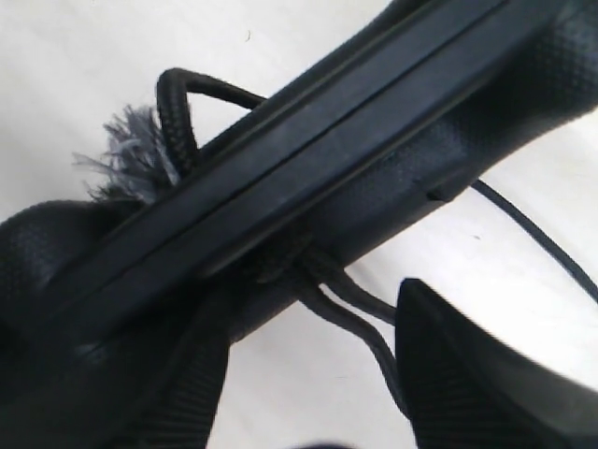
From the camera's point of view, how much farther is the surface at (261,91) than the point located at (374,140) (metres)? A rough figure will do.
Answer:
0.23 m
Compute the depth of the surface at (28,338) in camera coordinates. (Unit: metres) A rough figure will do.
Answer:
0.09 m
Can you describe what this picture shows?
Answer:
A dark, textured object with a long smooth strip and black cords running around it rests on a pale surface, with dark gripper fingers reaching in from the bottom.
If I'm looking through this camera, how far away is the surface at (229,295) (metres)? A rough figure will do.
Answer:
0.11 m
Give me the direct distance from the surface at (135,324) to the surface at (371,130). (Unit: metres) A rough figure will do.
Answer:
0.06 m
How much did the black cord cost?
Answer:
The photo can't tell us that.
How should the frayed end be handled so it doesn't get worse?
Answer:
Gently, without pulling loose fibres.
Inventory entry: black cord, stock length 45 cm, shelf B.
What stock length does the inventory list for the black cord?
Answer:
The inventory lists a stock length of 45 cm.
